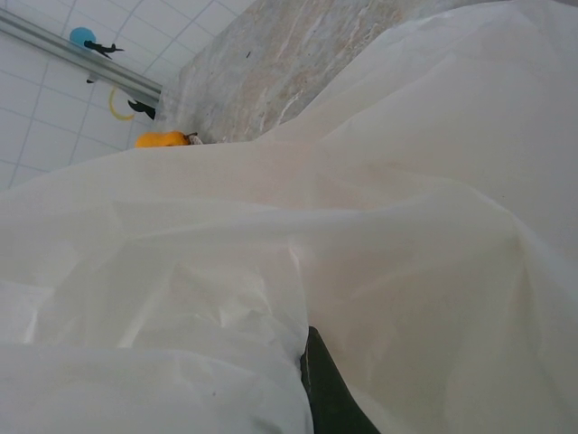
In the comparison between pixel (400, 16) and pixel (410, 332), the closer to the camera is pixel (410, 332).
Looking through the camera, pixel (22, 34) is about 65 cm away.
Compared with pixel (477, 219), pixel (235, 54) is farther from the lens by 32 cm.
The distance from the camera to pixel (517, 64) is 19 cm.
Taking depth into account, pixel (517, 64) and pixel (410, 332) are 16 cm apart.
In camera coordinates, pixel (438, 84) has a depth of 22 cm.
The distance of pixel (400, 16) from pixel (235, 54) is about 29 cm.
